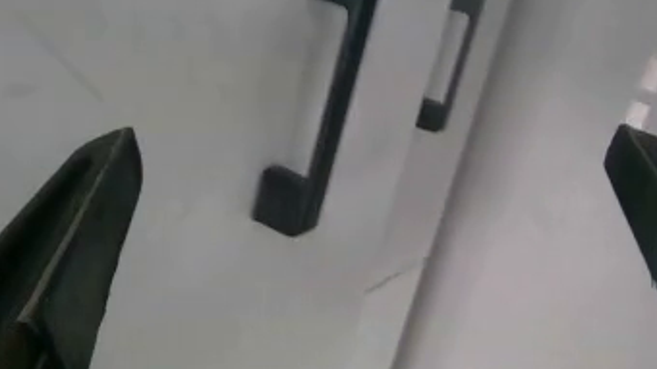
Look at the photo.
**Question:** How far into the scene is the spot at pixel (613,70), counting from the camera in centimetres? Roughly is fine. Tell me briefly.
**Answer:** About 55 cm.

**Question:** How far into the scene is the spot at pixel (621,364), counting from the camera in centimetres? Roughly is fine. Tell me briefly.
**Answer:** About 57 cm.

**Question:** How far into the scene is the spot at pixel (437,120), counting from the camera in centimetres? Roughly is fine. Tell me briefly.
**Answer:** About 42 cm.

**Question:** How far into the scene is the spot at pixel (474,275), counting from the camera in centimetres? Roughly is fine. Tell me briefly.
**Answer:** About 64 cm.

**Question:** How far into the scene is the spot at pixel (638,331), counting from the camera in centimetres? Roughly is fine. Tell me briefly.
**Answer:** About 56 cm.

**Question:** How far into the scene is the spot at pixel (501,78), counting from the camera in centimetres? Roughly is fine. Tell me briefly.
**Answer:** About 60 cm.

**Question:** Could you estimate how far the spot at pixel (462,70) is from the camera in centimetres? Roughly is fine. Tell me briefly.
**Answer:** It's about 42 cm away.

**Question:** What's the spatial distance between the spot at pixel (638,331) and the spot at pixel (613,70) in centimetres? Roughly is fine. Tell me briefly.
**Answer:** Approximately 23 cm.

